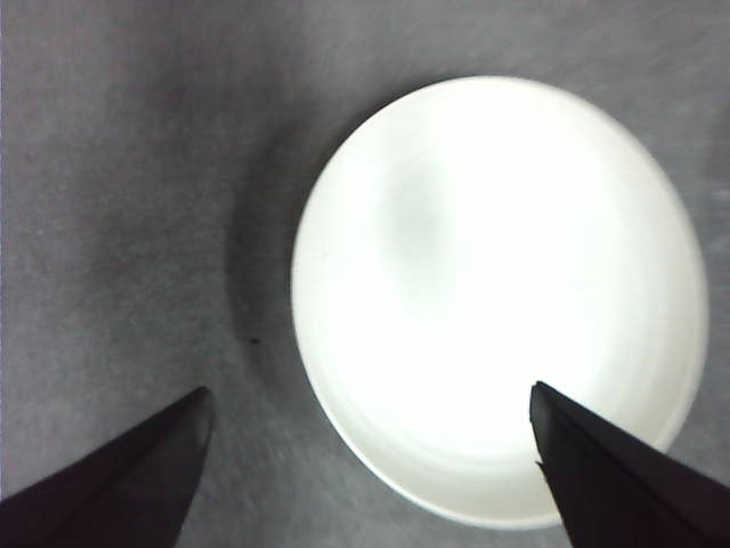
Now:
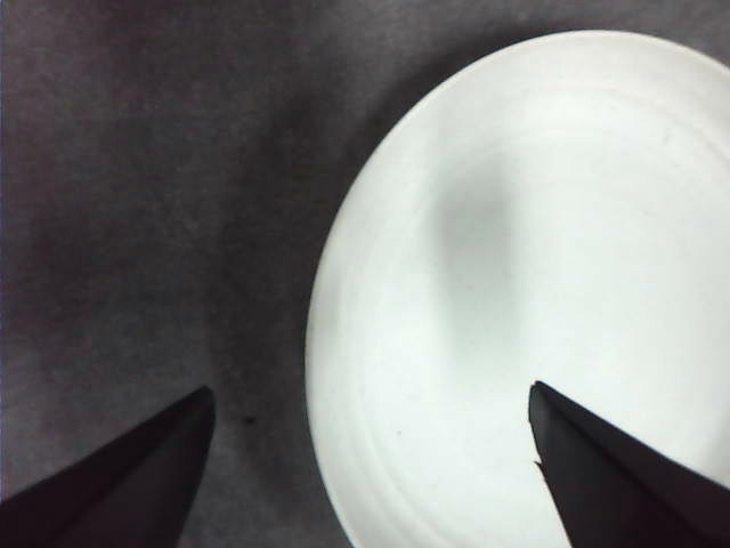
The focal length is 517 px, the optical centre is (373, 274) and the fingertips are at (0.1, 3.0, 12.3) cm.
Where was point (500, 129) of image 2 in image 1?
[426, 144]
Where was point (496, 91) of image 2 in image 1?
[422, 117]
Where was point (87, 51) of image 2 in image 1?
[147, 96]
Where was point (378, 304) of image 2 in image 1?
[343, 262]
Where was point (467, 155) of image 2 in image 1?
[403, 162]
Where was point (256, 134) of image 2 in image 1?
[258, 146]
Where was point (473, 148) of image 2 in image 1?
[407, 158]
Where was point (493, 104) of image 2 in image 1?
[420, 126]
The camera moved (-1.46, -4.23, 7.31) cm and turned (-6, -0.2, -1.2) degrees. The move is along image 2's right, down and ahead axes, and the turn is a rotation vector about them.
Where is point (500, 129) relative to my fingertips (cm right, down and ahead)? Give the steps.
In image 1: (426, 144)
Lens distortion: small
With the camera's turn undone = (426, 144) rotated by (6, 0.2, 1.2) degrees = (433, 86)
Shift in x = 433 - 500 = -67 px
Pixels from centre = 433 - 373 = 60 px
Depth = (focal length × move right - pixels from centre × move ahead) / shift = (517 × (-1.46) - 60 × 7.31) / (-67) = (-754.82 - 438.6) / (-67) = -1193.42 / (-67) = 17.8 cm
Right of the camera = (x - centre x) × depth / focal length = (500 - 373) × 17.8 / 517 = 4.4 cm
Down from the camera = (y - centre y) × depth / focal length = (129 - 274) × 17.8 / 517 = -5.0 cm
Offset = (right, down, depth) - fingertips = (4.4, -5.0, 17.8) - (0.1, 3.0, 12.3) = (4.3, -8.0, 5.5) cm
Is that point where the fingertips would close? no
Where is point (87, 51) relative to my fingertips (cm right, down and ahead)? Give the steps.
In image 1: (147, 96)
Lens distortion: small
With the camera's turn undone = (147, 96) rotated by (6, 0.2, 1.2) degrees = (144, 28)
Shift in x = 144 - 87 = 57 px
Pixels from centre = 144 - 373 = -229 px
Depth = (focal length × move right - pixels from centre × move ahead) / shift = (517 × (-1.46) - (-229) × 7.31) / 57 = (-754.82 - (-1673.99)) / 57 = 919.17 / 57 = 16.1 cm
Right of the camera = (x - centre x) × depth / focal length = (87 - 373) × 16.1 / 517 = -8.9 cm
Down from the camera = (y - centre y) × depth / focal length = (51 - 274) × 16.1 / 517 = -6.9 cm
Offset = (right, down, depth) - fingertips = (-8.9, -6.9, 16.1) - (0.1, 3.0, 12.3) = (-9.0, -9.9, 3.8) cm
Is that point where the fingertips would close? no
